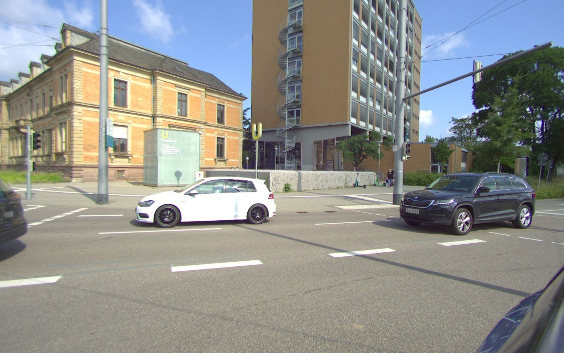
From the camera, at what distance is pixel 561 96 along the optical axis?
36.5 metres

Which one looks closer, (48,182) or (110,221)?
(110,221)

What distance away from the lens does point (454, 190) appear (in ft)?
26.8

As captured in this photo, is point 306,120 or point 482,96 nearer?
point 306,120

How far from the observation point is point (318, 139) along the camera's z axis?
138 ft

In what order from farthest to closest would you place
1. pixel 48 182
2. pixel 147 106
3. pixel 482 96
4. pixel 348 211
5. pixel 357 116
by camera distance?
pixel 482 96 > pixel 357 116 > pixel 147 106 > pixel 48 182 > pixel 348 211

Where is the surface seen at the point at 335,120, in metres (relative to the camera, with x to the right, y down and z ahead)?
(7.88, -6.98, 40.06)

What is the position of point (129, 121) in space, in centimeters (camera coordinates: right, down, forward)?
(-1437, -476, 2818)

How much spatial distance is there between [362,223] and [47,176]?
85.1ft

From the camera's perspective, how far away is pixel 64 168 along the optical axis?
25.0m

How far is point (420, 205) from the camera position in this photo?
26.4 ft

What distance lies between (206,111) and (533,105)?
164 ft

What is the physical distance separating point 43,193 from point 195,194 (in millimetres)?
13209

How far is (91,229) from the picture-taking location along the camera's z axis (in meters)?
7.41

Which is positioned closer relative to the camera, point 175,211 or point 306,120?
point 175,211

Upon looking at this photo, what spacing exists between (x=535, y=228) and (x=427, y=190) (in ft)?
11.3

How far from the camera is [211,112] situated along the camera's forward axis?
36.1 m

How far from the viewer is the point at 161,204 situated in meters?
7.96

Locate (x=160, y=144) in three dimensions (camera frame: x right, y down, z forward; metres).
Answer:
(-8.61, -2.03, 21.35)

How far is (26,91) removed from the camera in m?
35.6

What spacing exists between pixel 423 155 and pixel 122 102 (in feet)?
116

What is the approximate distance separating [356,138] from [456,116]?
58.1m

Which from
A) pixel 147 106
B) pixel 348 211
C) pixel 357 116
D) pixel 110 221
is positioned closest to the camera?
pixel 110 221
